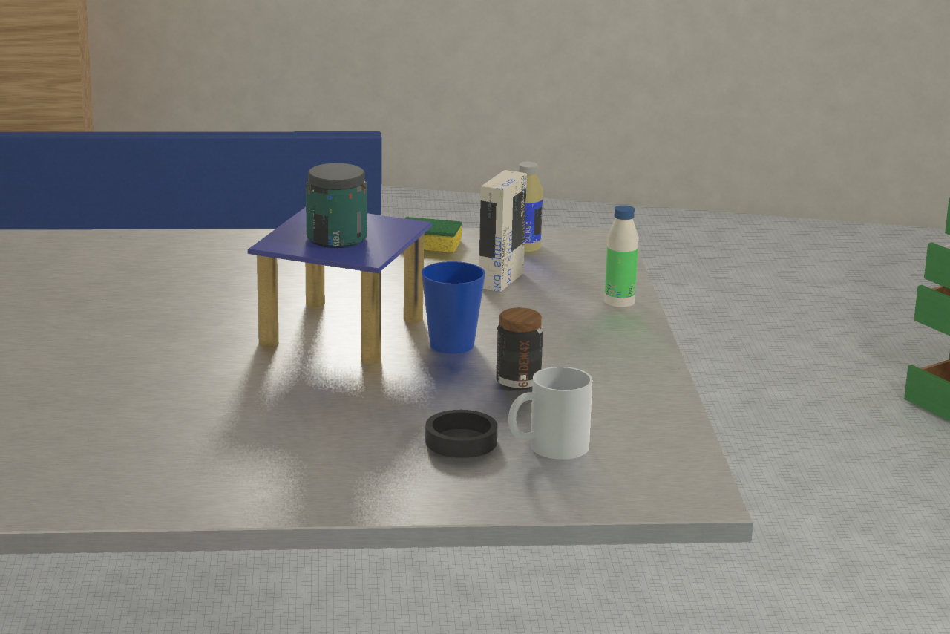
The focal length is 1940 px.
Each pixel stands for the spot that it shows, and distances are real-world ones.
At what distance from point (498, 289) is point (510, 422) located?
0.573m

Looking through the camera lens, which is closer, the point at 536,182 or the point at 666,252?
the point at 536,182

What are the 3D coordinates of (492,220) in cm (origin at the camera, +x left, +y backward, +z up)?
(-2.7, -296.4, 14.8)

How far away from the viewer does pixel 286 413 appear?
2579 mm

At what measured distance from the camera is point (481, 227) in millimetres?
2976

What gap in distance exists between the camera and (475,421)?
253.8 centimetres

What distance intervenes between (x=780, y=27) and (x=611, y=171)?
597mm

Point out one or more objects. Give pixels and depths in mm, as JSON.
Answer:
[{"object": "jar", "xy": [519, 347], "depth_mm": 2635}]

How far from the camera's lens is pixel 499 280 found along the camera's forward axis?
2.995 metres

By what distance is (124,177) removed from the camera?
436.8 centimetres

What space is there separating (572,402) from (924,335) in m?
2.228

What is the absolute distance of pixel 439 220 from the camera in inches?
125.89

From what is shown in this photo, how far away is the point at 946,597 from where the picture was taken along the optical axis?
3.378 meters

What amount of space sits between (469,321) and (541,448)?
340mm

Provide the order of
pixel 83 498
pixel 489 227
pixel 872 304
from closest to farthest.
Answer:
pixel 83 498, pixel 489 227, pixel 872 304

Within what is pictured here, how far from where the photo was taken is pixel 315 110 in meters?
5.347

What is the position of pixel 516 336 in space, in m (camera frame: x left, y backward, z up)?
(-0.056, -2.630, -0.027)

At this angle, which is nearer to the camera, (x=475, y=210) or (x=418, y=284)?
(x=418, y=284)
